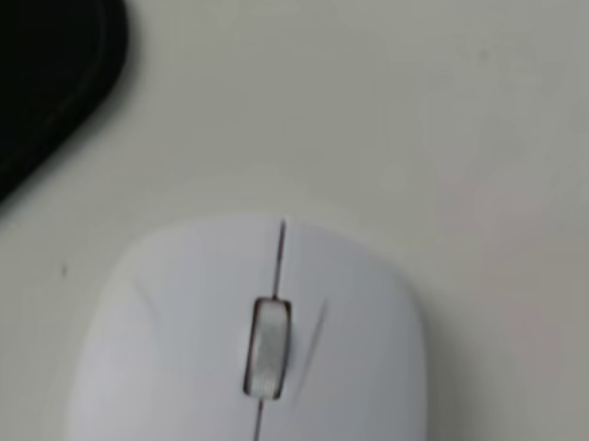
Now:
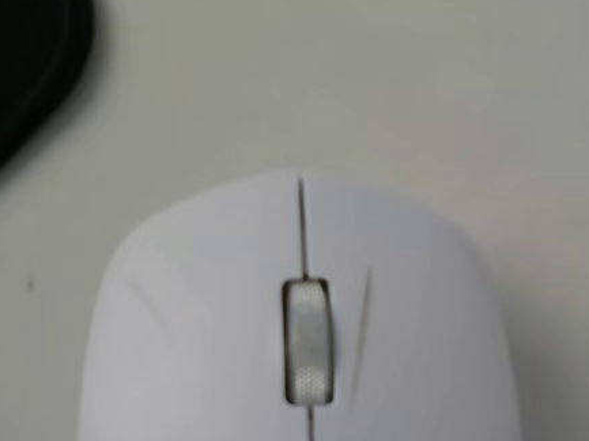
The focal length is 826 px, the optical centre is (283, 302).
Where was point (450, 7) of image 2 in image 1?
[446, 23]
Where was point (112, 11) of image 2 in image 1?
[138, 22]
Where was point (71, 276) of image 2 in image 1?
[96, 262]
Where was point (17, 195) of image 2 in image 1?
[48, 187]
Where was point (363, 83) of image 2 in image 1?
[365, 91]
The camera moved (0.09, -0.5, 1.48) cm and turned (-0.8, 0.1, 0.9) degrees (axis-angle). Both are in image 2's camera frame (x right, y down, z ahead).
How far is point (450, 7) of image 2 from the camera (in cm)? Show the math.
Match in image 1: (446, 23)
Lens distortion: small
Corrected for the turn = (446, 23) rotated by (0.8, -0.1, -0.9) degrees = (441, 8)
Parallax in x = 441 - 450 = -9 px, too small to triangulate
Depth by eye ~ 16.7 cm
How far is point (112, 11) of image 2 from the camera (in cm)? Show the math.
Match in image 1: (138, 22)
Lens distortion: small
Corrected for the turn = (138, 22) rotated by (0.8, -0.1, -0.9) degrees = (131, 11)
Parallax in x = 131 - 112 = 19 px
Pixels from centre = 131 - 283 = -152 px
Depth = (focal length * move right - pixels from centre * move ahead) / parallax = (826 * 0.09 - (-152) * 1.48) / 19 = (74.34 - (-224.96)) / 19 = 299.3 / 19 = 15.8 cm
